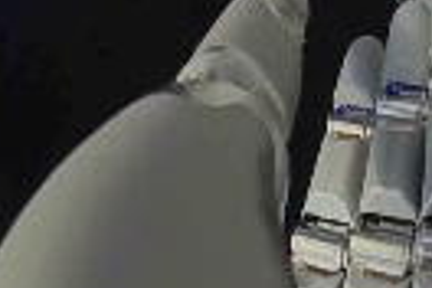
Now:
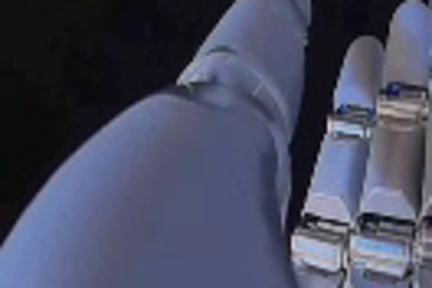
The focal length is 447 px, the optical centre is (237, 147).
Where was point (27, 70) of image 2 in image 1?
[30, 40]
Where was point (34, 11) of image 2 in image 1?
out of view
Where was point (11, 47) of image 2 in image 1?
[14, 17]
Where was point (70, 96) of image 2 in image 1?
[72, 66]
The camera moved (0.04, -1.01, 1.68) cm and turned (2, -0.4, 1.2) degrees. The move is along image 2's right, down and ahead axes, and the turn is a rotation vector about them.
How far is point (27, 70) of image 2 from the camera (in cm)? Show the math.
Same point in image 1: (30, 40)
Lens distortion: too large to triangulate
Estimated depth ≈ 69.9 cm
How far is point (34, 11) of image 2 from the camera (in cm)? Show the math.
Same point in image 1: out of view, so can't triangulate
Estimated depth ≈ 72.5 cm
